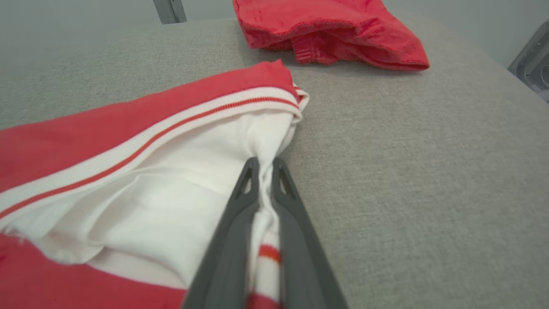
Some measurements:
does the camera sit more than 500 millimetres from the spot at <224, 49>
nope

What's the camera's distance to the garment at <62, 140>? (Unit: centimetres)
About 14.3 centimetres from the camera.

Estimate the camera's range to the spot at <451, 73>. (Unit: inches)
Approximately 8.1 inches.

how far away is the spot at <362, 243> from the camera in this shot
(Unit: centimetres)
I'd estimate 11.8 centimetres.

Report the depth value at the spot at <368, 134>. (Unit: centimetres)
Looks like 15.9 centimetres.

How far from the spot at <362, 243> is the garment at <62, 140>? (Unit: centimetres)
Somewhere around 19.4 centimetres.

